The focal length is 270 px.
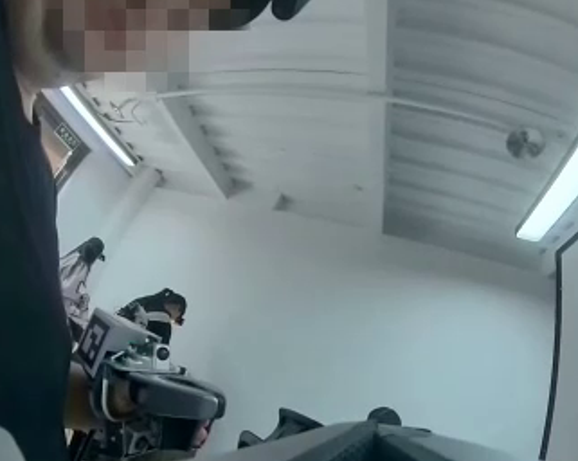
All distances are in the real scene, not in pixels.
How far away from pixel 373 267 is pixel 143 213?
121.87 inches

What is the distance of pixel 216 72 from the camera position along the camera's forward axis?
2092mm

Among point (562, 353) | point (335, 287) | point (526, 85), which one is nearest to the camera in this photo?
point (562, 353)

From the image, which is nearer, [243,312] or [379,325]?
[379,325]

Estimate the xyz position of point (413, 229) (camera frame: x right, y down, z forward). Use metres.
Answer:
(1.222, -0.037, 2.534)

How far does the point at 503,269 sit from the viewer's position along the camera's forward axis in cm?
203.0

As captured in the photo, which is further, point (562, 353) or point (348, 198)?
point (348, 198)

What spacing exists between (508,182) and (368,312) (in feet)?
5.112

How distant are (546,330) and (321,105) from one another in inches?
106.05

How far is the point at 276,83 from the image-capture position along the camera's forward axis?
76.69 inches

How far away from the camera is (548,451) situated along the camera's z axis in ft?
0.754

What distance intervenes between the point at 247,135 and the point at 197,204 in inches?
51.52

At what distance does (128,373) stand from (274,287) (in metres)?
2.354

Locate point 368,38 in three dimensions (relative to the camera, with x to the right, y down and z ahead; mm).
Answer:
(335, -989, 1242)

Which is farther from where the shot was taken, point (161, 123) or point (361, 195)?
point (161, 123)

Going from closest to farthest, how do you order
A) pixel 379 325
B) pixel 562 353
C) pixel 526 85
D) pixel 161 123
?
pixel 562 353, pixel 526 85, pixel 379 325, pixel 161 123

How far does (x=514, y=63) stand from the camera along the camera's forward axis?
3.343 feet

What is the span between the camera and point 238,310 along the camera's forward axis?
2542mm

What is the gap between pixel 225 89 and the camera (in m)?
2.116

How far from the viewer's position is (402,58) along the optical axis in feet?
4.484

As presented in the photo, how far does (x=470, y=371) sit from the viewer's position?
164.0 cm

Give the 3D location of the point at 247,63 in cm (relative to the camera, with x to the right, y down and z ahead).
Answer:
(-34.2, -118.1, 191.5)

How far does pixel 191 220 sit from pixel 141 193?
3.431 feet
